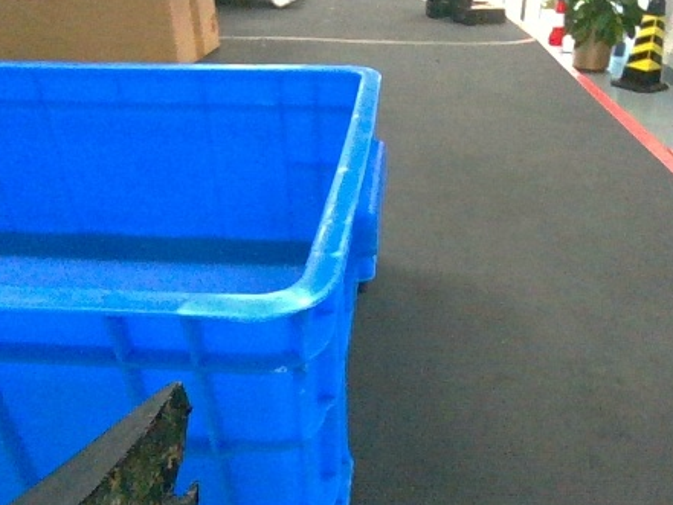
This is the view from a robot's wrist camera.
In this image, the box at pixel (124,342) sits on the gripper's left.
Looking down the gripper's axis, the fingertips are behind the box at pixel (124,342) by 99 millimetres.
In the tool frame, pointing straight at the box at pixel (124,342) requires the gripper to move down.
